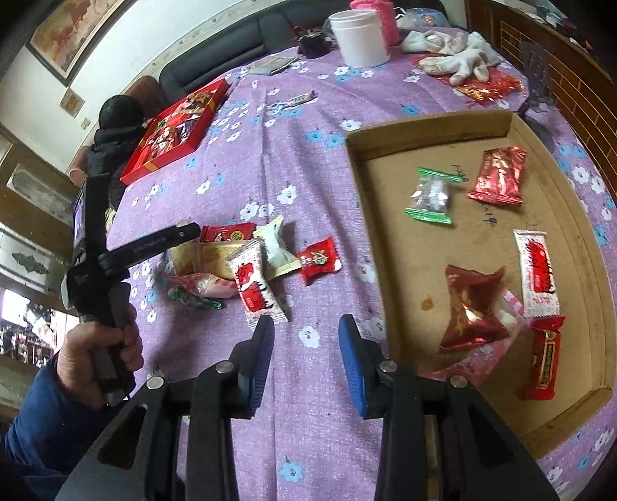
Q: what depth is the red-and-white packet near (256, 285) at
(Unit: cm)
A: 19.7
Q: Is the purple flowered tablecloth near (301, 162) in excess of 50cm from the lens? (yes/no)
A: No
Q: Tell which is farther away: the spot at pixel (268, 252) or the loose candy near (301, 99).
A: loose candy near (301, 99)
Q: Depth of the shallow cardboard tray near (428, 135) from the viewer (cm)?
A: 19.5
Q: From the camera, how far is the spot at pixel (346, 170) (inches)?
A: 9.3
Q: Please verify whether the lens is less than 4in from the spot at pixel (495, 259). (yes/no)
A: No
